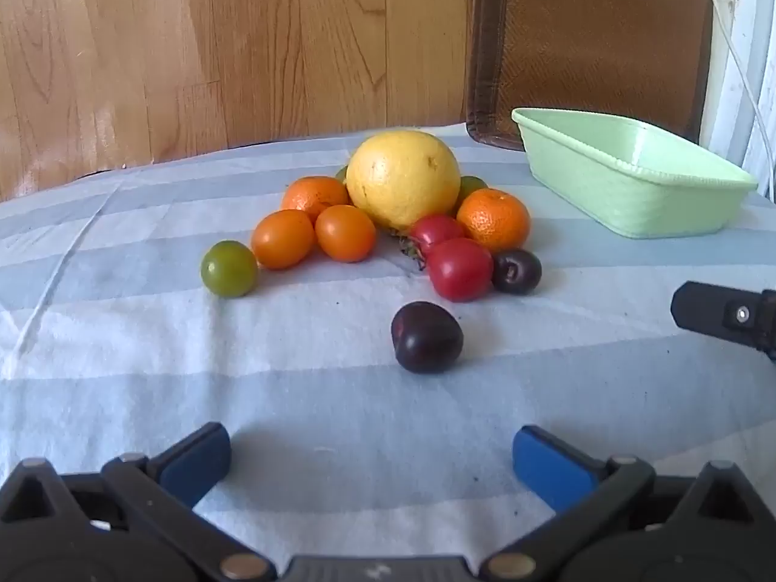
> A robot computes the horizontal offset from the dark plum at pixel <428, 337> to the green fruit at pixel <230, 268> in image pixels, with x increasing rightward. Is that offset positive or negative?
Negative
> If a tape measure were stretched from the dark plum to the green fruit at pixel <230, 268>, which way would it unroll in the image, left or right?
Left
